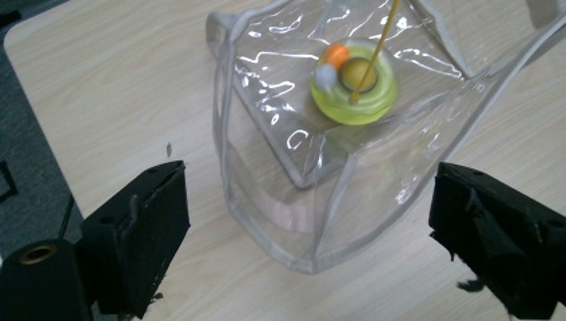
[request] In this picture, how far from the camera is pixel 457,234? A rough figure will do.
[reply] approx. 0.08 meters
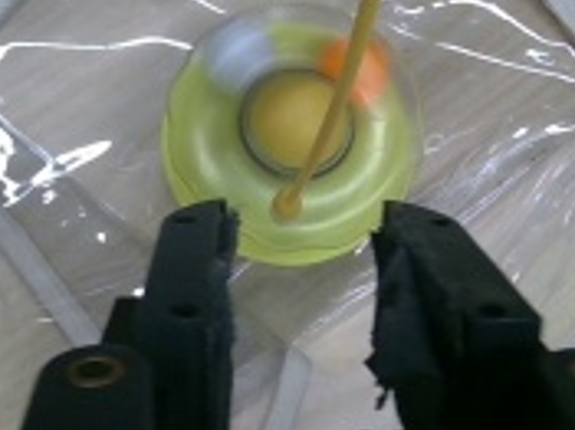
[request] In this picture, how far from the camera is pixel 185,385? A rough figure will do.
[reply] approx. 0.08 meters
